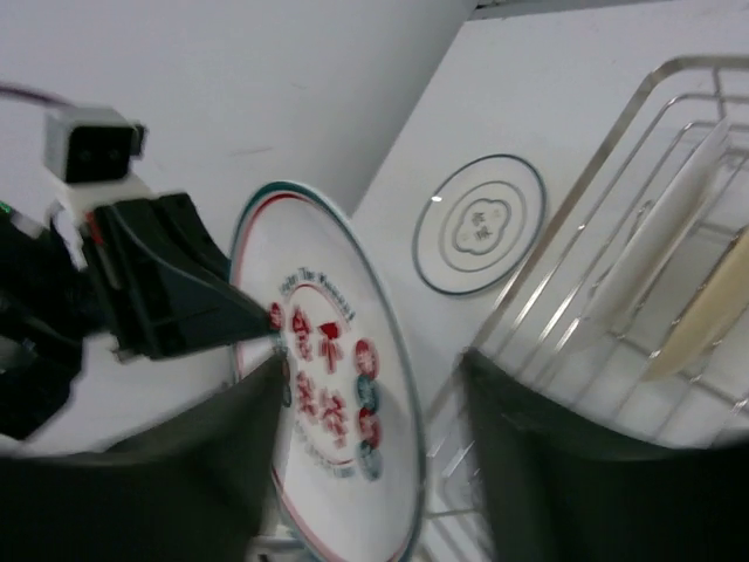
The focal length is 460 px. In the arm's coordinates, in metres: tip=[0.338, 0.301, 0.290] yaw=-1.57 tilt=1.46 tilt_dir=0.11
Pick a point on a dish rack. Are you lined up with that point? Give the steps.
Dish rack: pixel (698, 406)
Where the gripper would land if lowered straight down: (400, 370)
Offset right in the image ≈ 0.037 m
Offset up in the image ≈ 0.043 m (measured parallel to the ground, though from here the point appears below the landing spot)
Image right, in the arm's axes = (cos(yaw), sin(yaw)) = (cos(-1.57), sin(-1.57)) = (0.001, -1.000)
Image up, in the arm's axes = (-sin(yaw), cos(yaw)) = (1.000, 0.001)
Move = offset right × image right + offset up × image up = 0.037 × (0.001, -1.000) + 0.043 × (1.000, 0.001) = (0.043, -0.037) m
New position = tip + move = (0.338, 0.301) + (0.043, -0.037) = (0.381, 0.264) m
Length of the move = √(0.043² + (-0.037)²) = 0.057 m
Lined up (within 0.02 m)? 0.057 ≥ 0.02, so no
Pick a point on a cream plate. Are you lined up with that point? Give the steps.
Cream plate: pixel (693, 190)
Where the gripper would land if lowered straight down: (400, 370)
Offset right in the image ≈ 0.095 m
Offset up in the image ≈ 0.113 m
Image right, in the arm's axes = (cos(yaw), sin(yaw)) = (cos(-1.57), sin(-1.57)) = (0.001, -1.000)
Image up, in the arm's axes = (-sin(yaw), cos(yaw)) = (1.000, 0.001)
Move = offset right × image right + offset up × image up = 0.095 × (0.001, -1.000) + 0.113 × (1.000, 0.001) = (0.113, -0.095) m
New position = tip + move = (0.338, 0.301) + (0.113, -0.095) = (0.451, 0.206) m
Length of the move = √(0.113² + (-0.095)²) = 0.148 m
Lined up (within 0.02 m)? 0.148 ≥ 0.02, so no
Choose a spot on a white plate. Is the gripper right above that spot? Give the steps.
White plate: pixel (480, 223)
Where the gripper would land if lowered straight down: (400, 370)
Offset right in the image ≈ -0.105 m (measured parallel to the ground, though from here the point appears right of the landing spot)
Offset up in the image ≈ 0.294 m
Image right, in the arm's axes = (cos(yaw), sin(yaw)) = (cos(-1.57), sin(-1.57)) = (0.001, -1.000)
Image up, in the arm's axes = (-sin(yaw), cos(yaw)) = (1.000, 0.001)
Move = offset right × image right + offset up × image up = -0.105 × (0.001, -1.000) + 0.294 × (1.000, 0.001) = (0.294, 0.105) m
New position = tip + move = (0.338, 0.301) + (0.294, 0.105) = (0.632, 0.406) m
Length of the move = √(0.294² + 0.105²) = 0.312 m
Lined up (within 0.02 m)? 0.312 ≥ 0.02, so no
